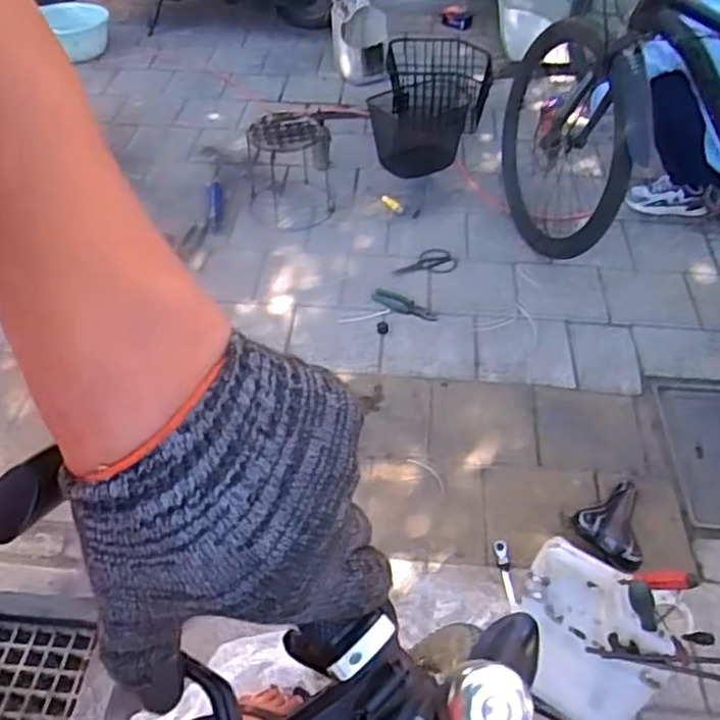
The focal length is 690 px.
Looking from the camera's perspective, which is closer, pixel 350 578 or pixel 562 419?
pixel 350 578

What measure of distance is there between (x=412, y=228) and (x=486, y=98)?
27.00 inches

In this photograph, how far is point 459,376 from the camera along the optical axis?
1701mm

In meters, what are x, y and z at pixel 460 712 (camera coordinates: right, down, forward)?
(0.039, 0.137, 0.269)

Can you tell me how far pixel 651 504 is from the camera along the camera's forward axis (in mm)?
1441

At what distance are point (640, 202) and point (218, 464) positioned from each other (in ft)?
7.177

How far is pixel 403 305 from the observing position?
185.3 centimetres

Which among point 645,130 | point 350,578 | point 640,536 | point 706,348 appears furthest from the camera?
point 706,348

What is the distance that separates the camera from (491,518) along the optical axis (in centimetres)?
144.9

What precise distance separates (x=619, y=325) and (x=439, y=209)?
692mm

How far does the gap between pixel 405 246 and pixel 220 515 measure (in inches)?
74.22

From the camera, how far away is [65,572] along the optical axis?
4.312 ft

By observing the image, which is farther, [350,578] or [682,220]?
[682,220]

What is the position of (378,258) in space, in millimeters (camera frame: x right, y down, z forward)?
(55, -296, 2021)

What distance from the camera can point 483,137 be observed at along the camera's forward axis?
246.6 centimetres

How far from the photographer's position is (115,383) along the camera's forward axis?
219 mm

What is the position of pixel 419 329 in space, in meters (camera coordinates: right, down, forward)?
(0.156, -0.079, 1.808)

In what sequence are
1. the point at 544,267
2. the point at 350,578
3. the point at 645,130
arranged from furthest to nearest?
1. the point at 544,267
2. the point at 645,130
3. the point at 350,578

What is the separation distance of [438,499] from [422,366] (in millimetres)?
371

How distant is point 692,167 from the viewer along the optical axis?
2025 millimetres

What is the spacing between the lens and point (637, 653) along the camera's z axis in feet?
3.165

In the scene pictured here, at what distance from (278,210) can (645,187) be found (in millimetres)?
1151
